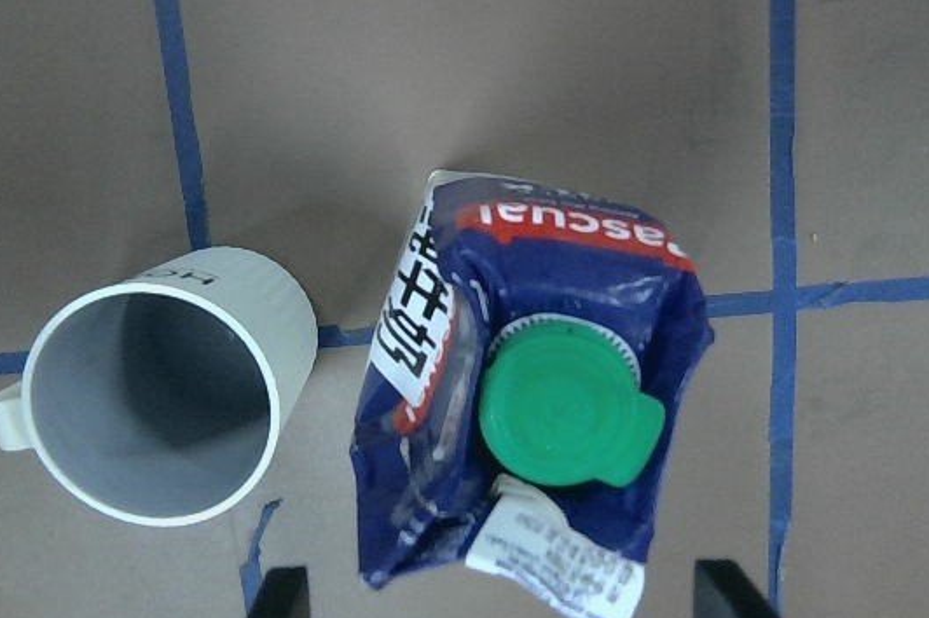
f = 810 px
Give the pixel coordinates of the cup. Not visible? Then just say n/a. (x=156, y=391)
